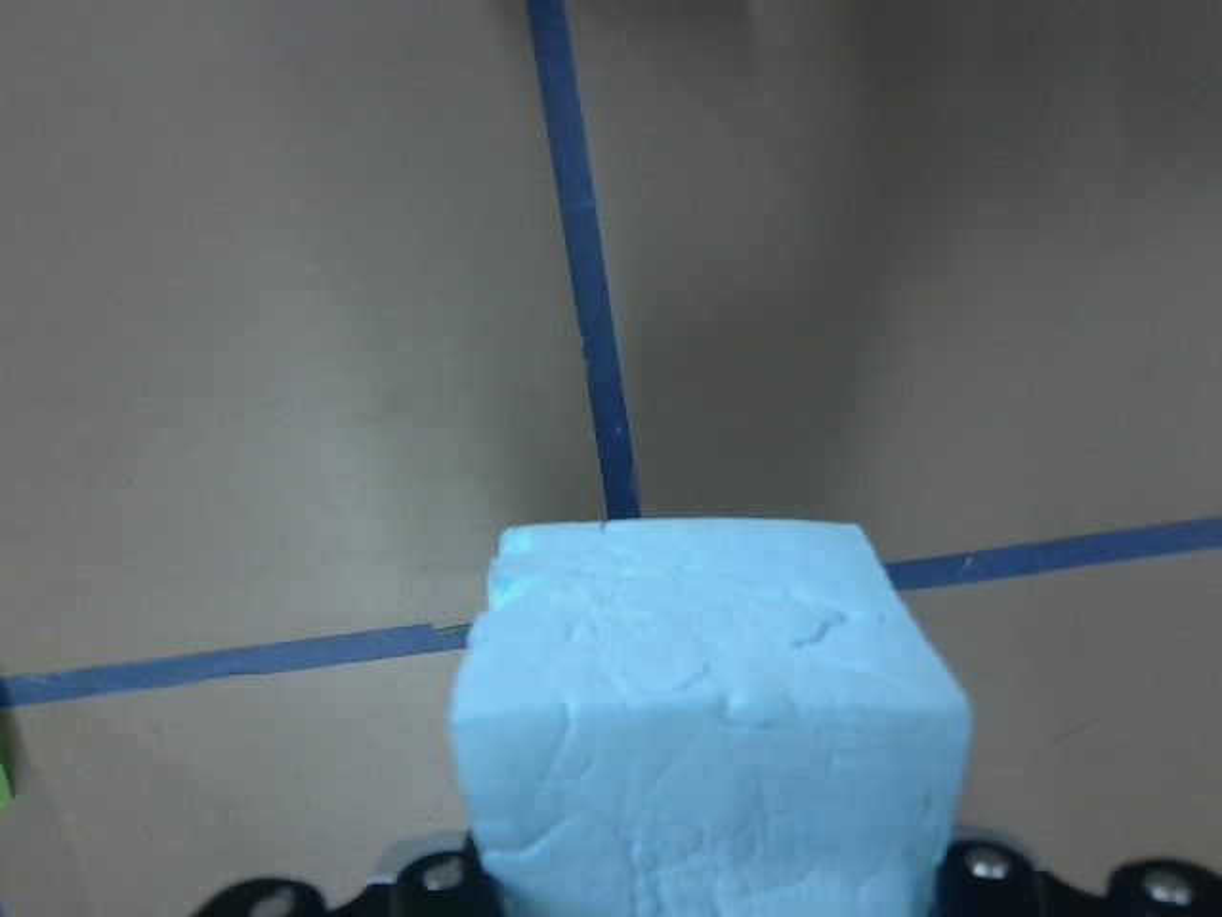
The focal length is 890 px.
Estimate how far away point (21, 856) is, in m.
0.30
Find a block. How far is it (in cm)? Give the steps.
Pixel: (711, 721)
Edge pixels: (451, 718), (969, 718)
Span in pixels = 969 − 451 = 518 px
True span ≈ 6.2 cm
Depth = focal length × true span ÷ span in pixels = 890 × 6.2 ÷ 518 = 10.7 cm
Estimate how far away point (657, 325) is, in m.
0.25
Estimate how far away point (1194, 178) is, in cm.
23.7
